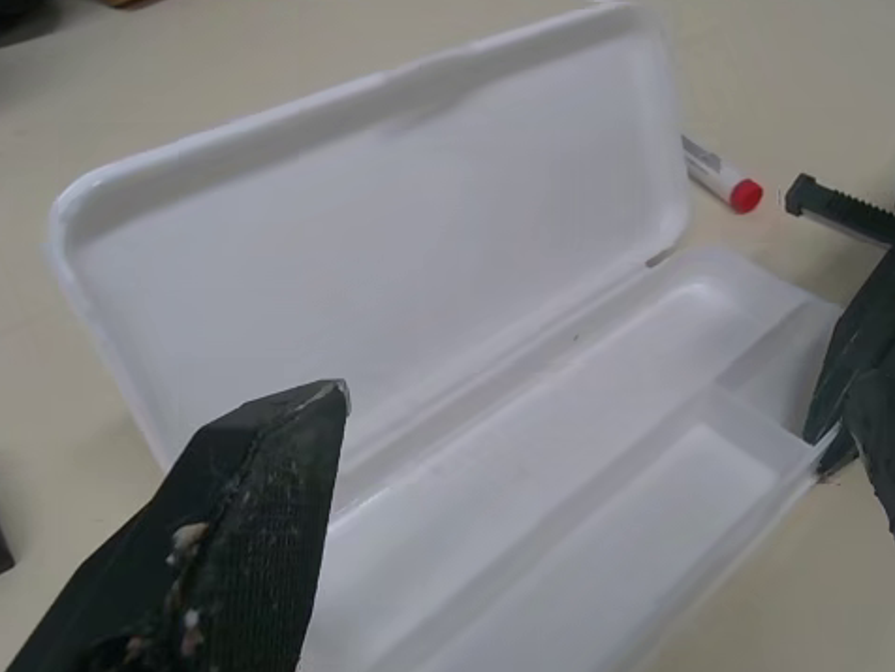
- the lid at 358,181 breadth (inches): 3.9
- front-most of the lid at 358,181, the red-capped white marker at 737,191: lid
